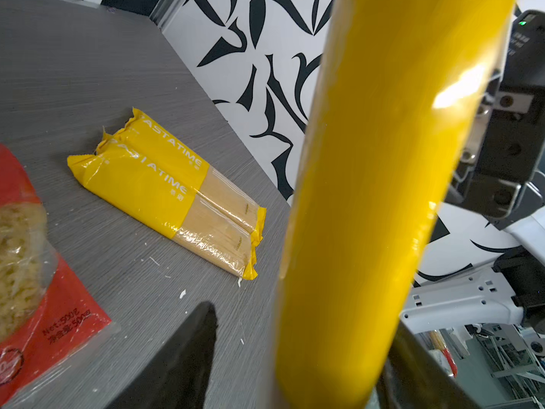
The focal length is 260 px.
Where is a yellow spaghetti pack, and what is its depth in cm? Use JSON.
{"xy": [121, 173], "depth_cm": 34.3}
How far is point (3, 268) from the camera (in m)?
0.213
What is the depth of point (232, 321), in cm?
39.0
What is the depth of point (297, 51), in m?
0.651
